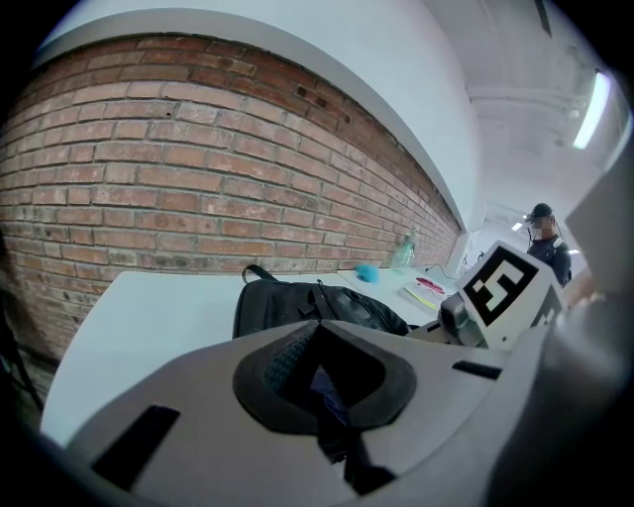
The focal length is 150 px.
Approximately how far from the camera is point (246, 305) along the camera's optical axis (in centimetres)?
20.2

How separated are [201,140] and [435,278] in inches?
61.15

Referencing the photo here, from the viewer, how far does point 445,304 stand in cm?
10.7

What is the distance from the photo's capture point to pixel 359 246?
28.02 inches

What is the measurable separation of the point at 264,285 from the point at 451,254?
3163 mm

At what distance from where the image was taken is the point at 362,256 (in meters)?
0.75

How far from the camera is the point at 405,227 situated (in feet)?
2.94

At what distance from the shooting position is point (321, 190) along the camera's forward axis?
505mm

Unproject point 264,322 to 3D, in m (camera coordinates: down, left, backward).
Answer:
(0.102, 0.072, -0.191)

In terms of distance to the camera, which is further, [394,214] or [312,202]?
[394,214]

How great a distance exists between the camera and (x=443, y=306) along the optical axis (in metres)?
0.11

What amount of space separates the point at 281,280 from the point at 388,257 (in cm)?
71.1

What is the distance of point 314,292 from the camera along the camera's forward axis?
0.28 m

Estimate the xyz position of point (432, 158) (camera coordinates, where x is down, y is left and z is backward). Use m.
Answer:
(-0.458, -0.582, -0.569)

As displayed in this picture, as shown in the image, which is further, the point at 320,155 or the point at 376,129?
the point at 376,129

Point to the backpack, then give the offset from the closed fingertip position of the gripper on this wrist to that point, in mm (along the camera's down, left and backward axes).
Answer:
(298, 302), offset (40, 39, -142)

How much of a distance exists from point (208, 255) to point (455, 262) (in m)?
3.33

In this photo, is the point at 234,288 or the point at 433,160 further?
the point at 433,160
